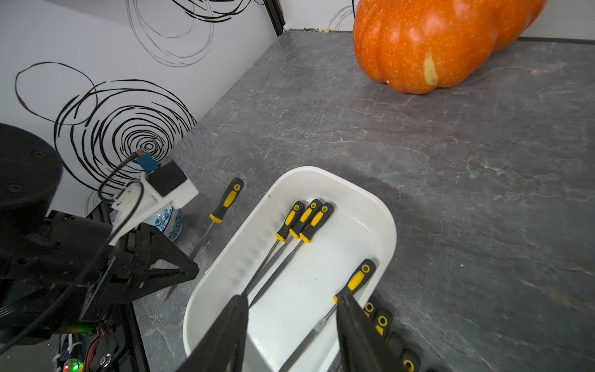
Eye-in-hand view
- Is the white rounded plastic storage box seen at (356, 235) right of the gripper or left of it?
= right
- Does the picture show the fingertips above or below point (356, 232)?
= below
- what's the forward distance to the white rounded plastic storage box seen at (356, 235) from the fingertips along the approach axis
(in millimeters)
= 154
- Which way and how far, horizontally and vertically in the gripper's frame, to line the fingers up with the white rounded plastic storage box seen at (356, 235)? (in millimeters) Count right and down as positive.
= 83, 89
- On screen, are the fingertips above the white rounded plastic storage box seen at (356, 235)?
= no
